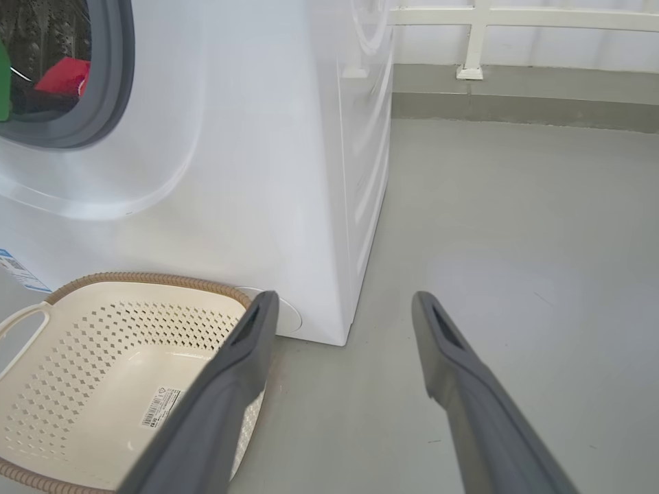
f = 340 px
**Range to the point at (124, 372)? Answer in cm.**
49.5 centimeters

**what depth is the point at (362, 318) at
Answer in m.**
0.532 meters

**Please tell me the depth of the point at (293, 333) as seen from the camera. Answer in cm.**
47.1 centimeters

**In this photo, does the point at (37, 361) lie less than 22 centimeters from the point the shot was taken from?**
no

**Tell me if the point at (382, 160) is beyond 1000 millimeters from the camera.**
no

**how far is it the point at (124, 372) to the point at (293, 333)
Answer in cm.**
26.9 centimeters

